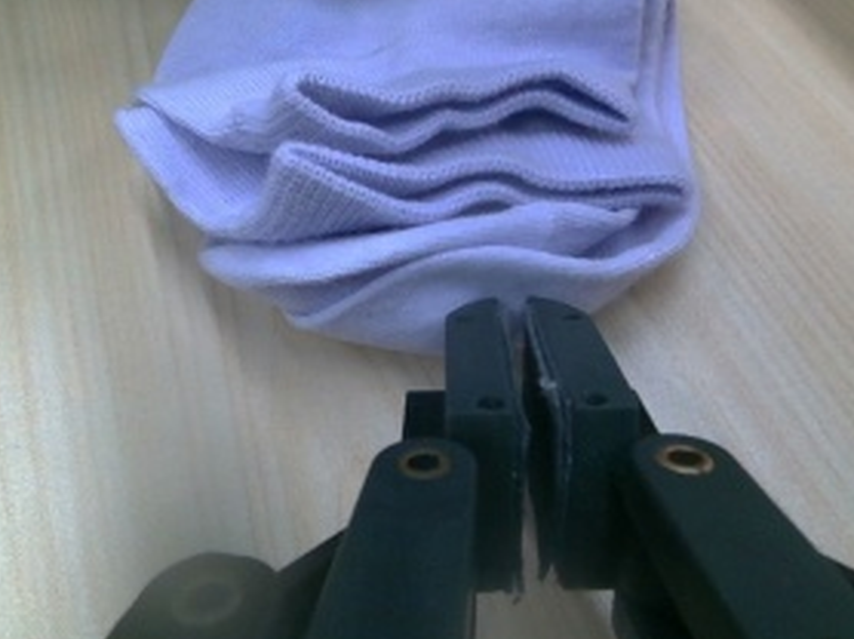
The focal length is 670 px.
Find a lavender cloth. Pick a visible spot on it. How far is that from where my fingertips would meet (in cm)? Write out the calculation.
Where the fingertips would meet: pixel (506, 354), depth: about 11.2 cm
Lavender cloth: pixel (407, 133), depth: about 9.5 cm
Ahead = object depth - fingertip depth = 9.5 - 11.2 = -1.7 cm
Right of the fingertips: about -1.5 cm
Down from the fingertips: about -3.2 cm
Straight-line distance = sqrt(ahead^2 + right^2 + down^2) = sqrt((-1.7)^2 + (-1.5)^2 + (-3.2)^2) = 3.9 cm
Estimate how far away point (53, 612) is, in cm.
10.3
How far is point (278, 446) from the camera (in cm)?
11.3
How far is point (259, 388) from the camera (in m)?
0.12
